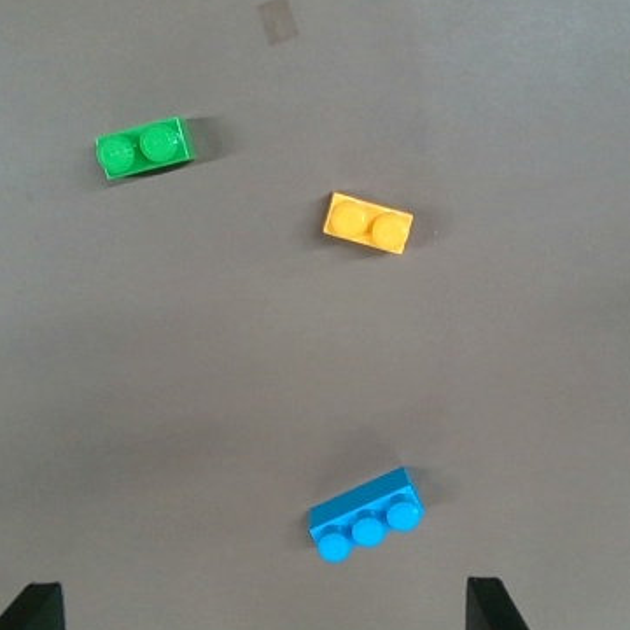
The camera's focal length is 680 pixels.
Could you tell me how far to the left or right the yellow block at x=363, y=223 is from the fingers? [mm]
Right: 48 mm.
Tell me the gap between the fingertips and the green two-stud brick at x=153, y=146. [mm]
379 mm.
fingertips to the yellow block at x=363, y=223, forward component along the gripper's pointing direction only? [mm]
348 mm.
